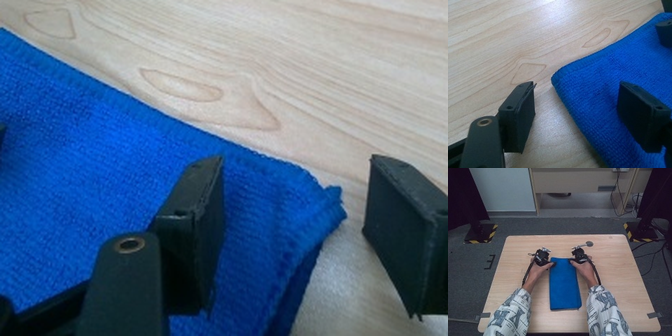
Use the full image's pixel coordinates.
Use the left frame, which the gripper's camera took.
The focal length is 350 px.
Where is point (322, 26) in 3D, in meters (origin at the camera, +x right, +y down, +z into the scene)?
(0.040, -0.058, 0.139)

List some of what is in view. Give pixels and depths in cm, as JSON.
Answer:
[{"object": "towel", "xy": [70, 185], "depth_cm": 10.7}]

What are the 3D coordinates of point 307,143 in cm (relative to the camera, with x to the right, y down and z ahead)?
(2.9, -0.8, 12.0)

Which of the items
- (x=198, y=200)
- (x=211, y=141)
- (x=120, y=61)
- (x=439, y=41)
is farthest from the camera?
(x=120, y=61)

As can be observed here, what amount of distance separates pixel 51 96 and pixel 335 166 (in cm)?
9.5

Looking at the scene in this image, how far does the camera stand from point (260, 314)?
83 millimetres

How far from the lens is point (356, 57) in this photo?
130 millimetres

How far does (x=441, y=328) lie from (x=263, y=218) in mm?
58

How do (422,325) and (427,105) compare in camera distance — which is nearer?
(422,325)

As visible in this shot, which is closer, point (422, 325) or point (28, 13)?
point (422, 325)

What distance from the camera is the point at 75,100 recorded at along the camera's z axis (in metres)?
0.12

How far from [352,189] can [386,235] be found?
3.3 cm

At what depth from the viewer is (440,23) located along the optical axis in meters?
0.13

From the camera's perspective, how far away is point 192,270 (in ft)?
0.23

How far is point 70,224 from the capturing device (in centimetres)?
10.2

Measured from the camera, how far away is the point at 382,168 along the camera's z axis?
0.271 ft

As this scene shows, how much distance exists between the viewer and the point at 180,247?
0.224ft

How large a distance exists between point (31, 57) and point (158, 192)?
68 mm
